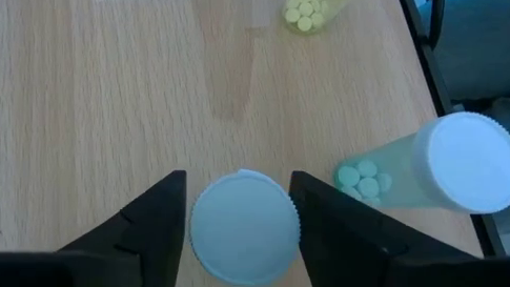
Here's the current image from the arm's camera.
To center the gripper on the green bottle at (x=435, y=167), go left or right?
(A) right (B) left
A

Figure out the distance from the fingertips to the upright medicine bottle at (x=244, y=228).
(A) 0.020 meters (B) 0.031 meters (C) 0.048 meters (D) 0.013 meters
B

